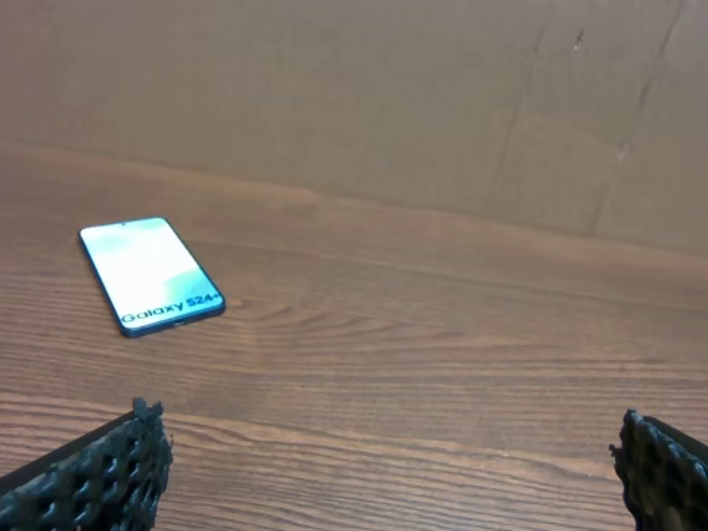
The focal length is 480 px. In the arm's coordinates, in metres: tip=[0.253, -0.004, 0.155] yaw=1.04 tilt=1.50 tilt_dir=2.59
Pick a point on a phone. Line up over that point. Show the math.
Phone: at (158, 288)
Spot straight below the gripper: below the picture
Gap right in the picture ≈ -0.158 m
Gap up in the picture ≈ 0.250 m
Picture right, in the arm's axes = (cos(yaw), sin(yaw)) = (cos(1.04), sin(1.04)) = (0.506, 0.862)
Picture up, in the arm's axes = (-sin(yaw), cos(yaw)) = (-0.862, 0.506)
Move = gap right * picture right + gap up * picture up = -0.158 * (0.506, 0.862) + 0.250 * (-0.862, 0.506) = (-0.295, -0.010) m
New position = tip + move = (0.253, -0.004) + (-0.295, -0.010) = (-0.042, -0.014) m
Length of the move = sqrt((-0.295)^2 + (-0.010)^2) = 0.295 m
Lined up to begin with (within 0.02 m)? 0.295 >= 0.02, so no
